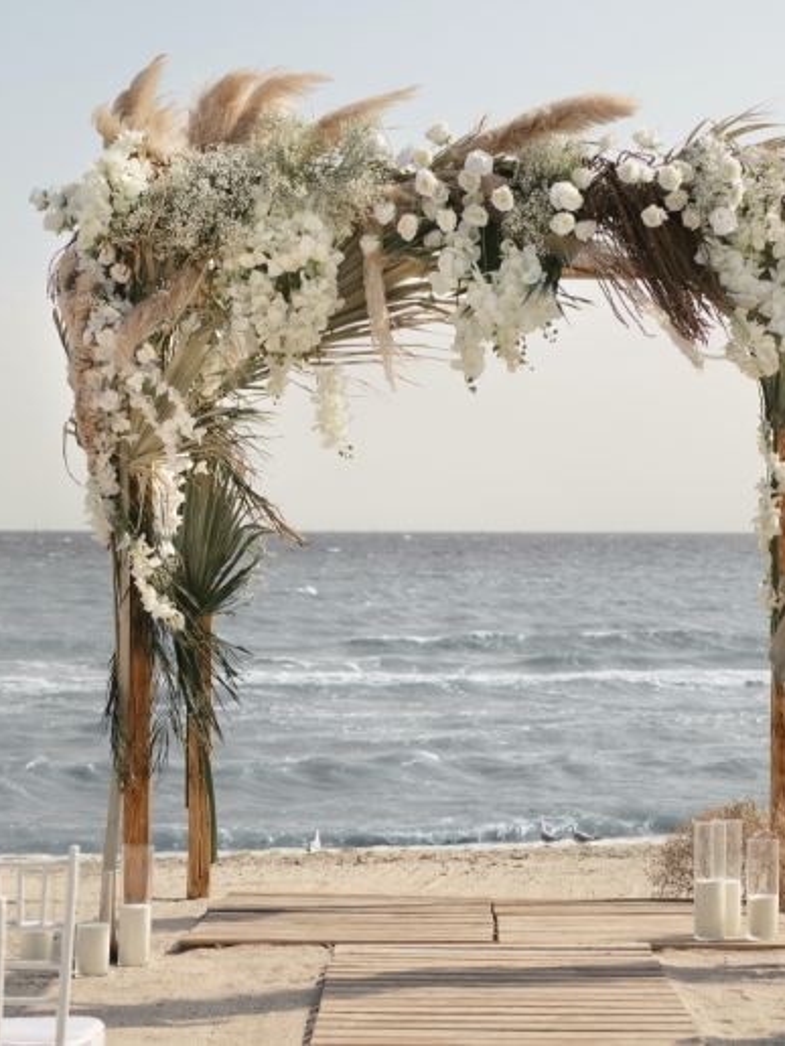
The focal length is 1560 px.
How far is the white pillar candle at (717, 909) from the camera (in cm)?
618.0
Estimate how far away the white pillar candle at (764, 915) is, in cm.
618.4
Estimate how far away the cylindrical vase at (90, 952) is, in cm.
575.0
